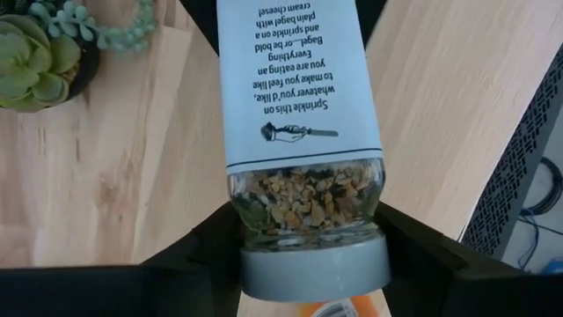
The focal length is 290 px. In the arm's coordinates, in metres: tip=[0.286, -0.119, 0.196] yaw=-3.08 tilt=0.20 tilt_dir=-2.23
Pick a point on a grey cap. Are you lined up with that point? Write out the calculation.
Grey cap: pixel (316, 272)
Where the gripper would land: (310, 208)
Error right in the picture ~ -0.008 m, after correcting for the viewing angle (in raw pixels, the point is right of the landing spot)
Error up in the picture ~ -0.001 m
Picture right, in the arm's axes = (cos(yaw), sin(yaw)) = (cos(-3.08), sin(-3.08)) = (-0.998, -0.062)
Picture up, in the arm's axes = (-sin(yaw), cos(yaw)) = (0.062, -0.998)
Move = error right * picture right + error up * picture up = -0.008 * (-0.998, -0.062) + (-0.001) * (0.062, -0.998) = (0.008, 0.001) m
New position = tip + move = (0.286, -0.119) + (0.008, 0.001) = (0.294, -0.118) m
Distance to move = sqrt(0.008**2 + 0.001**2) = 0.008 m
Lined up (within 0.02 m)? 0.008 < 0.02, so yes
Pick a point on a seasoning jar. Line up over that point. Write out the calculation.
Seasoning jar: pixel (303, 142)
Where the gripper would land: (310, 208)
Error right in the picture ~ -0.009 m
Error up in the picture ~ 0.030 m
Picture right, in the arm's axes = (cos(yaw), sin(yaw)) = (cos(-3.08), sin(-3.08)) = (-0.998, -0.062)
Picture up, in the arm's axes = (-sin(yaw), cos(yaw)) = (0.062, -0.998)
Move = error right * picture right + error up * picture up = -0.009 * (-0.998, -0.062) + 0.030 * (0.062, -0.998) = (0.011, -0.029) m
New position = tip + move = (0.286, -0.119) + (0.011, -0.029) = (0.297, -0.148) m
Distance to move = sqrt(0.011**2 + (-0.029)**2) = 0.031 m
Lined up before moving (within 0.02 m)? 0.031 >= 0.02, so no
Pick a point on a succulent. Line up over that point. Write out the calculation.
Succulent: pixel (38, 55)
Where the gripper would land: (310, 208)
Error right in the picture ~ -0.164 m
Error up in the picture ~ 0.070 m
Picture right, in the arm's axes = (cos(yaw), sin(yaw)) = (cos(-3.08), sin(-3.08)) = (-0.998, -0.062)
Picture up, in the arm's axes = (-sin(yaw), cos(yaw)) = (0.062, -0.998)
Move = error right * picture right + error up * picture up = -0.164 * (-0.998, -0.062) + 0.070 * (0.062, -0.998) = (0.168, -0.060) m
New position = tip + move = (0.286, -0.119) + (0.168, -0.060) = (0.454, -0.179) m
Distance to move = sqrt(0.168**2 + (-0.060)**2) = 0.178 m
Lined up before moving (within 0.02 m)? 0.178 >= 0.02, so no
